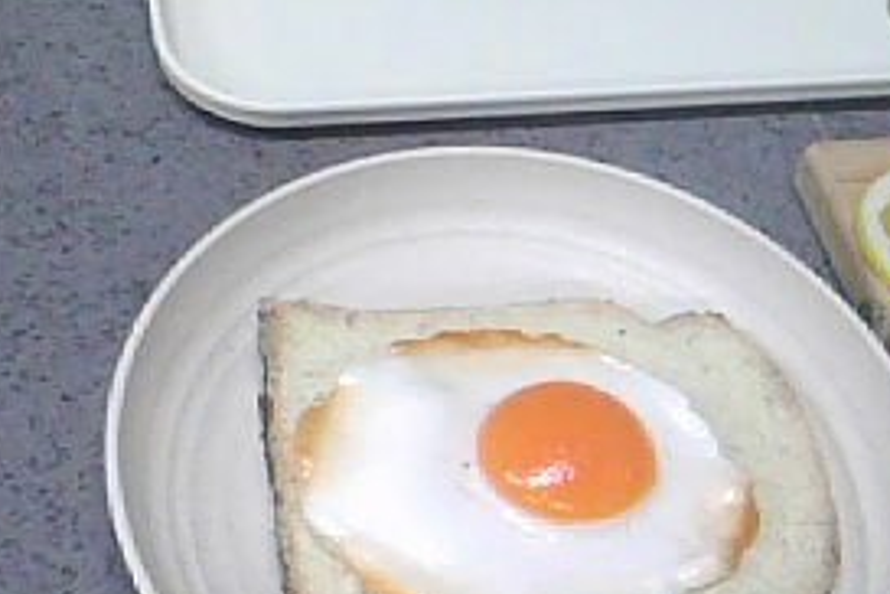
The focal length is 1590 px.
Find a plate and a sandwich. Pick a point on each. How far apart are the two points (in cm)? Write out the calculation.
Plate: at (193, 445), depth: about 38.5 cm
Sandwich: at (549, 487), depth: about 36.5 cm
Offset across the image: about 8.5 cm
Depth offset = 38.5 - 36.5 = 2.0 cm
Total distance = sqrt(offset across the image^2 + depth offset^2) = sqrt(8.5^2 + 2.0^2) = 8.7 cm
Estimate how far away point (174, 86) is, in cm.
46.9
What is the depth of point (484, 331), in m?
0.40
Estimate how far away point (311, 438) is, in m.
0.37
